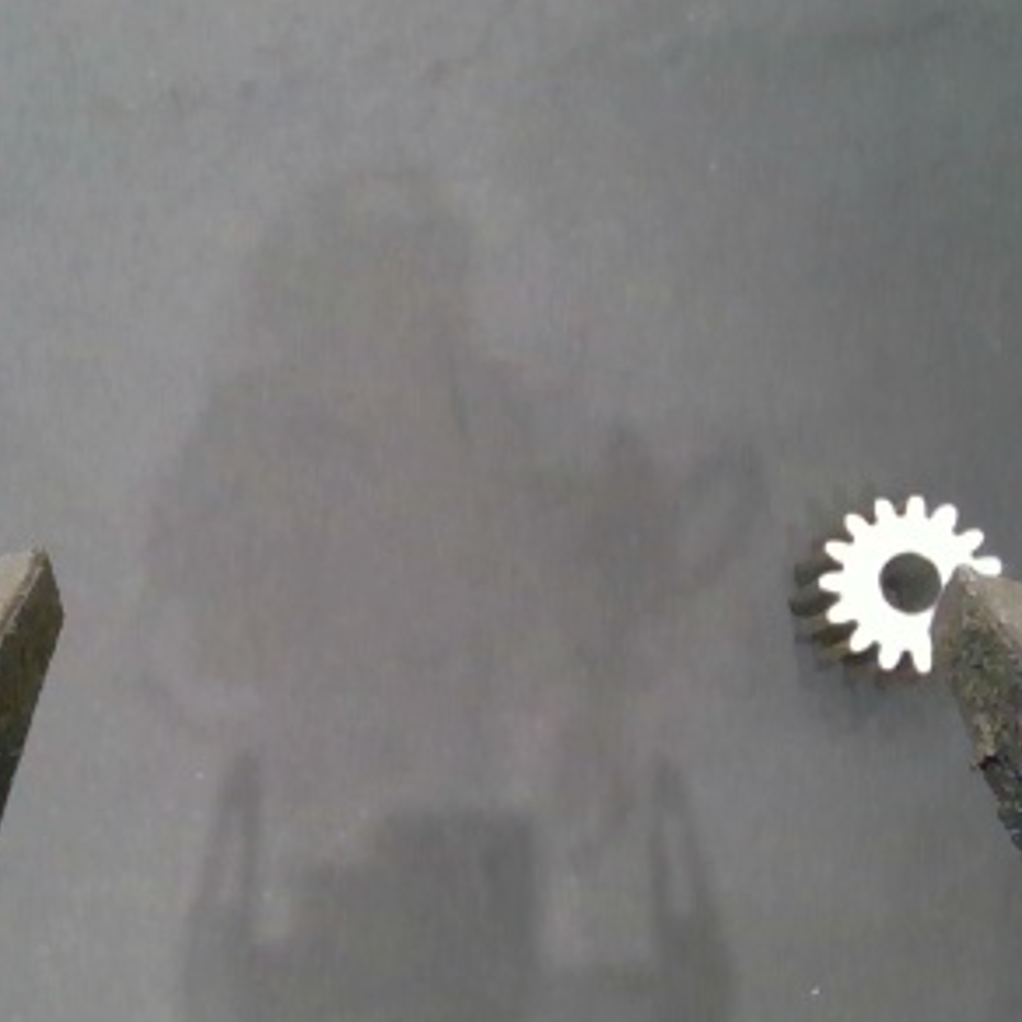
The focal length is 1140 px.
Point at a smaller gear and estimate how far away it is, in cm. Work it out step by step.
Position in the image: (873, 586)
Opposite edges: (842, 652), (948, 504)
Apparent size = √((948 − 842)² + (652 − 504)²) = 182 px
Real size ≈ 4.3 cm
Depth = focal length × real size / apparent size = 1140 × 4.3 / 182 = 26.9 cm
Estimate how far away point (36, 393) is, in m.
0.306
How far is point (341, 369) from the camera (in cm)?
30.5
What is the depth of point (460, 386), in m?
0.304
